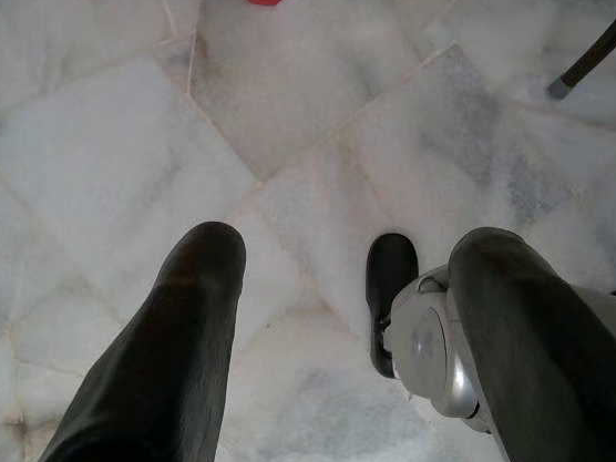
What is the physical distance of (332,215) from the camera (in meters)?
0.64

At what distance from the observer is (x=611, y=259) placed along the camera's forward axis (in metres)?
0.61

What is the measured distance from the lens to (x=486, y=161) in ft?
2.04

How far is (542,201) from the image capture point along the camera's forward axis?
61.4 cm

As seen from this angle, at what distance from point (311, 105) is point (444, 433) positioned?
494 mm

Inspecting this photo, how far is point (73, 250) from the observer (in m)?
0.67

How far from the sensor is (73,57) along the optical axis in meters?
0.67

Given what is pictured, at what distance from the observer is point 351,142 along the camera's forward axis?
0.63 m

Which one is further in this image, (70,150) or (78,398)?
(70,150)

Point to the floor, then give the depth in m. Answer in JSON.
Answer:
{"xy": [91, 181], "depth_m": 0.664}

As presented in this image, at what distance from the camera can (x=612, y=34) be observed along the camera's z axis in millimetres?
503

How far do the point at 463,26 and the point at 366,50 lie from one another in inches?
5.47

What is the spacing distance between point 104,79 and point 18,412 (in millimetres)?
509

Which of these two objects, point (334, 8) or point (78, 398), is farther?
point (334, 8)

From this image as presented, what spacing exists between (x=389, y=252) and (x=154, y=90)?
1.339 ft

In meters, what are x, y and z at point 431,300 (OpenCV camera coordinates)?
(0.075, 0.042, 0.271)

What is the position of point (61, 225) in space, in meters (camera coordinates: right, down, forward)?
(-0.363, -0.008, 0.667)
